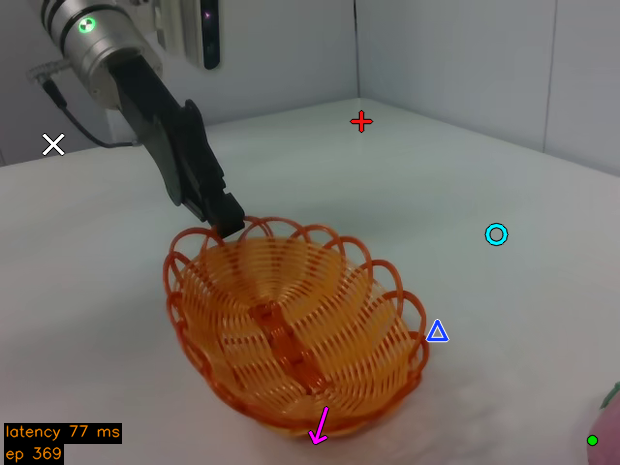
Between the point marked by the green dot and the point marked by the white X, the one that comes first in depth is the point marked by the green dot.
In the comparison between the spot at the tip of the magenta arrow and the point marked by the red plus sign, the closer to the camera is the spot at the tip of the magenta arrow.
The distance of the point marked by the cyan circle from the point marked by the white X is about 1.020 m.
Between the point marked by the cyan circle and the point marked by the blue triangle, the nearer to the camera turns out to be the point marked by the blue triangle.
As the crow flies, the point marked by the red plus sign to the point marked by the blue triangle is 0.528 m.
